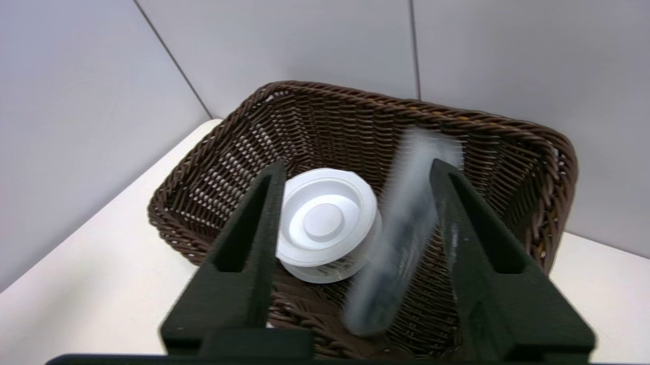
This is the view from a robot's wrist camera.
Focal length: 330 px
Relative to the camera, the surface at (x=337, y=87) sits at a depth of thirty-two centimetres.
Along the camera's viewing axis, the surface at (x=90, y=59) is forty-two centimetres out.
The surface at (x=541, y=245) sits eighteen centimetres from the camera.
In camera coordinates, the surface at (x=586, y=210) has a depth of twenty-six centimetres.
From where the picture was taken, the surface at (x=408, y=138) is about twenty-nine centimetres away.
